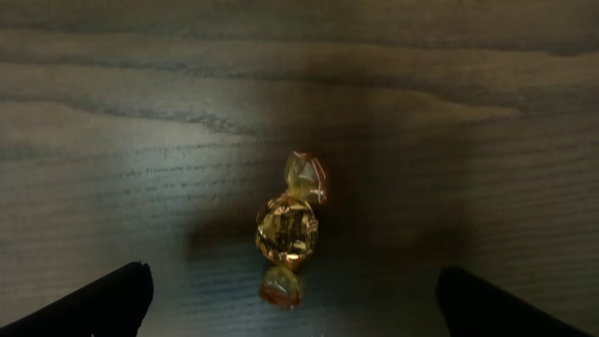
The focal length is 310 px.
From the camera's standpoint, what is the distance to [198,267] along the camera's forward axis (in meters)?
0.12

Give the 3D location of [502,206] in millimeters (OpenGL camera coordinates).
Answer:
(82, -14, -122)

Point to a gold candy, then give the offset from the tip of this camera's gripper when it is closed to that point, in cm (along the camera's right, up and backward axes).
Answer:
(289, 229), offset (-0.3, 1.1, -0.5)

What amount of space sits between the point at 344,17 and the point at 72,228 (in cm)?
13.2

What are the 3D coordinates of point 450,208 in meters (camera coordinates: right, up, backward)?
(0.061, -0.015, -0.122)

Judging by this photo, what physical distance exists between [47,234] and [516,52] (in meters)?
0.19

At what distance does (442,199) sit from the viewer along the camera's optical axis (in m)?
0.12

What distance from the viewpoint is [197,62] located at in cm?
11.3

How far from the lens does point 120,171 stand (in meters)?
0.12

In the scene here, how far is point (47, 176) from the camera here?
0.380 feet

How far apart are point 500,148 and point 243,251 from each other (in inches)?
4.29

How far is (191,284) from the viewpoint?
4.78 inches

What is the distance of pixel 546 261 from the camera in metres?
0.12

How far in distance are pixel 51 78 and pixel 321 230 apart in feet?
0.38

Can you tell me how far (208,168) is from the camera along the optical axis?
0.385 feet
